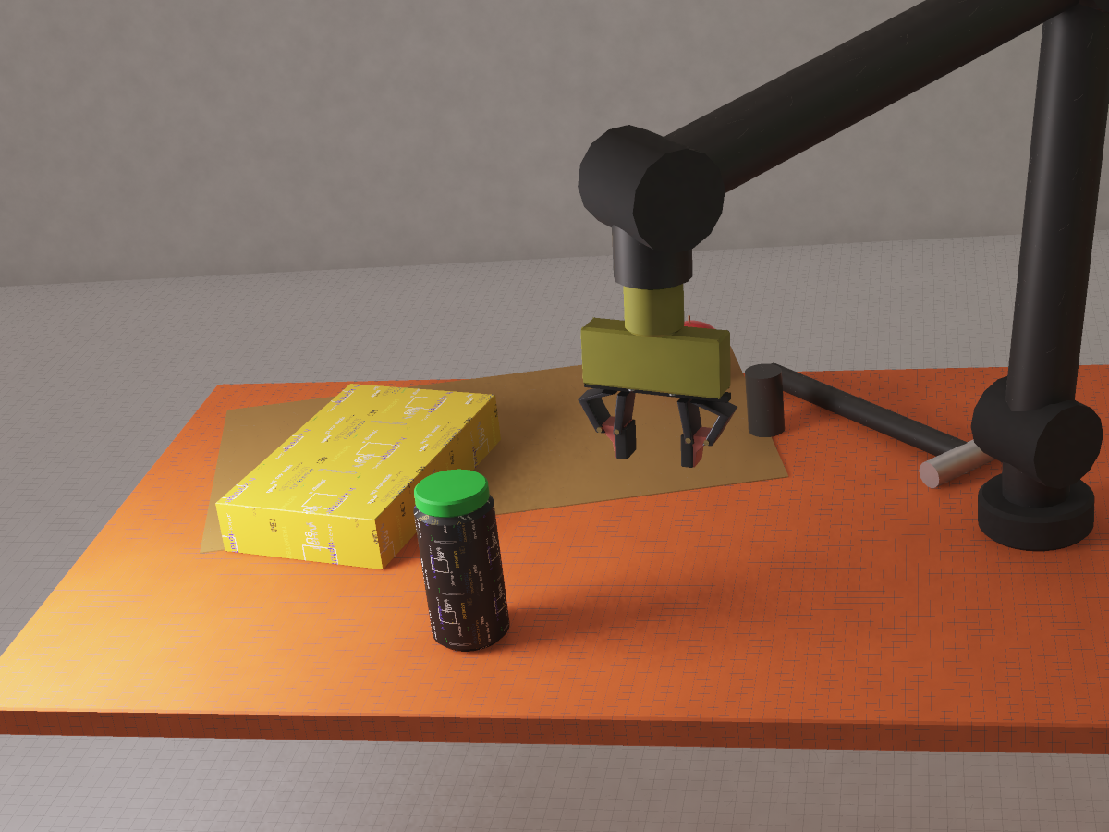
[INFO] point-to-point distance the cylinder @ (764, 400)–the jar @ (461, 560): 0.5 m
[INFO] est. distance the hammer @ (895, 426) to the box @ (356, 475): 0.5 m
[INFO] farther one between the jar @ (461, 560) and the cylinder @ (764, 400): the cylinder
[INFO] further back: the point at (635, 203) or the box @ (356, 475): the box @ (356, 475)
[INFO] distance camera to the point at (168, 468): 2.0 m
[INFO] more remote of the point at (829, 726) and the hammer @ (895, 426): the hammer @ (895, 426)
